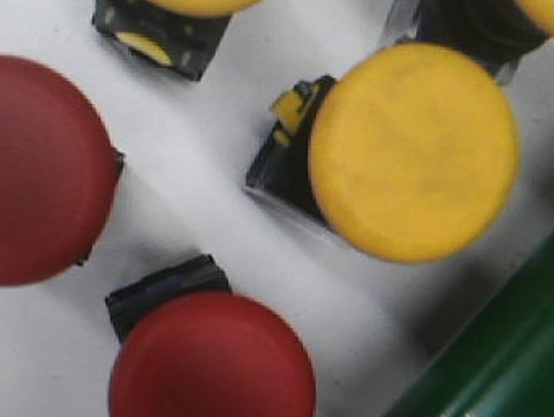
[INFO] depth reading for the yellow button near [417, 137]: 6 in.
